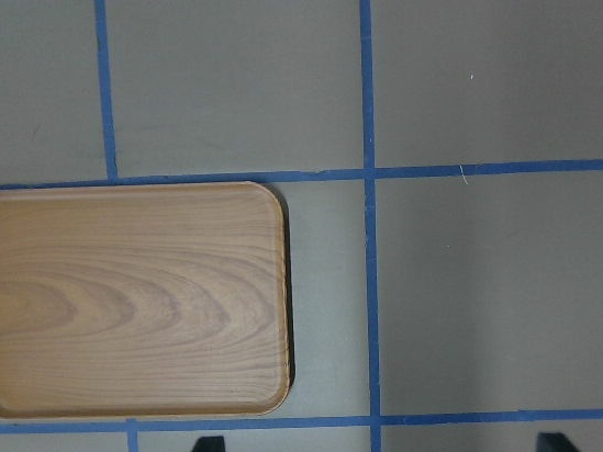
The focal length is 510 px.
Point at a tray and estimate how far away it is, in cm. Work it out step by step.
Position in the image: (135, 298)
Opposite edges: (133, 186), (136, 415)
Size in the image = sqrt((136 - 133)**2 + (415 - 186)**2) = 229 px
Actual size ~ 22.6 cm
Depth = focal length * actual size / size in the image = 510 * 22.6 / 229 = 50.3 cm
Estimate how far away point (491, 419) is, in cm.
50.0
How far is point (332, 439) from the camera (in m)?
0.51
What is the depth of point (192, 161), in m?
0.48
